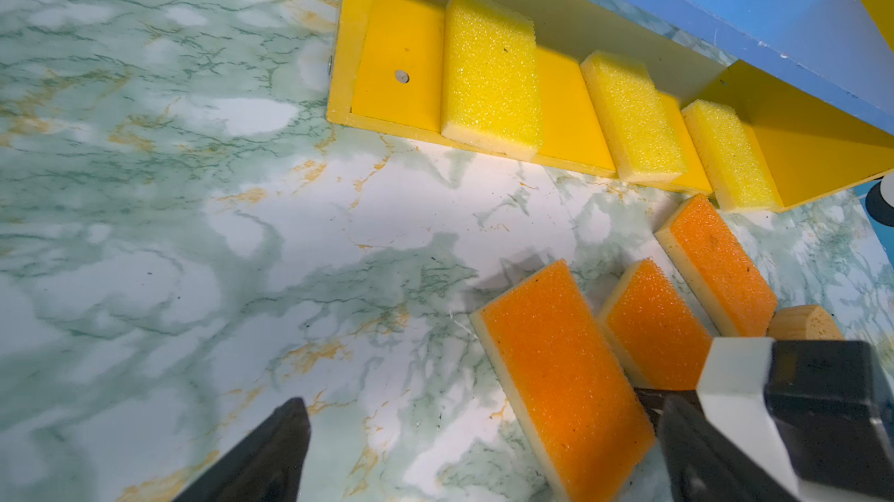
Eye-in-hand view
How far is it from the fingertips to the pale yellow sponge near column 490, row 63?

approx 22.1 centimetres

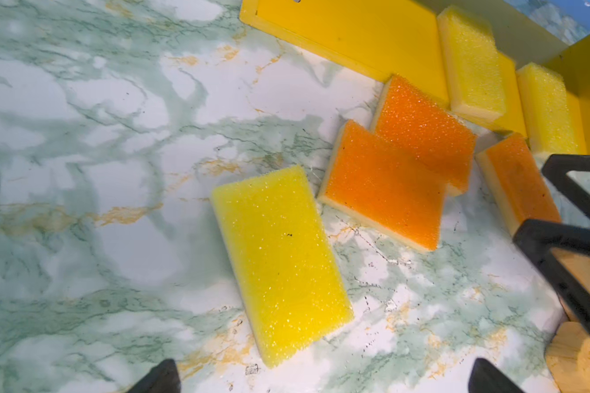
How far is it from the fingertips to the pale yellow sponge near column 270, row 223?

approx 12.8 centimetres

